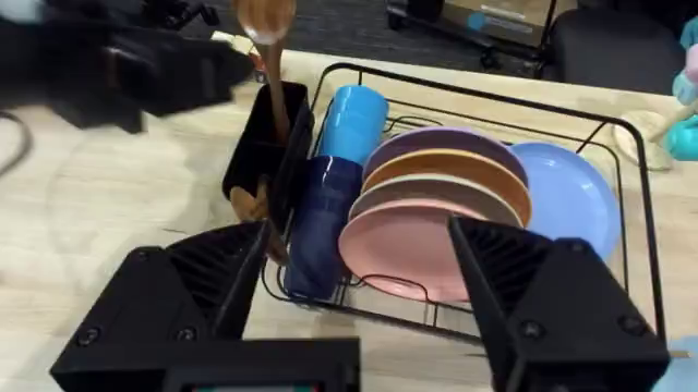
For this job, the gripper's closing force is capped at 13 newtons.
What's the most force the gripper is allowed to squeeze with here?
It may squeeze with at most 13 newtons.
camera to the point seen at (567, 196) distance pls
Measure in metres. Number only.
0.518
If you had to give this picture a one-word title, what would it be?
Dishes
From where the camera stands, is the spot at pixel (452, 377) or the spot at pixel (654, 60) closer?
spot at pixel (452, 377)
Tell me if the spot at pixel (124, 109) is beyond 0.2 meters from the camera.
Yep
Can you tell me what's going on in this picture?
Black gripper fingers reach toward a black wire rack on a light wooden surface, holding colourful plates, two blue cups and a dark holder with wooden utensils.
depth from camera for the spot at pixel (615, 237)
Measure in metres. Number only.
0.480
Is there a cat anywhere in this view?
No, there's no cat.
